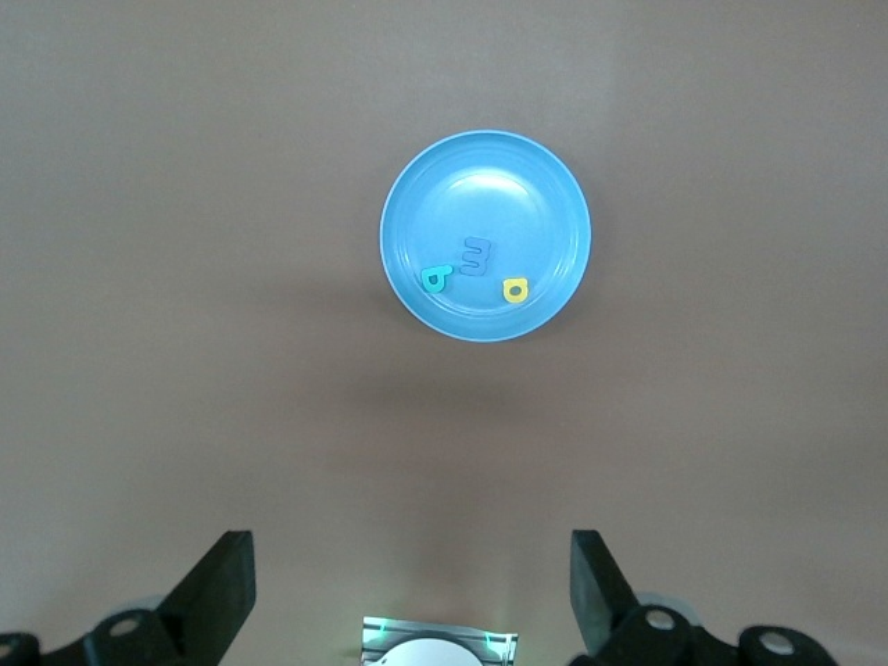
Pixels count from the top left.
If the hand keeps moving straight where it points, how far until the fingertips are level with the blue plate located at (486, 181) in mm? 360 millimetres along the approach axis.
Is the blue plate leftwards compared to the claw? Return a boolean. False
Up-down offset from the TCP line to the blue plate, per the wrist camera in mm? Roughly 180 millimetres up.
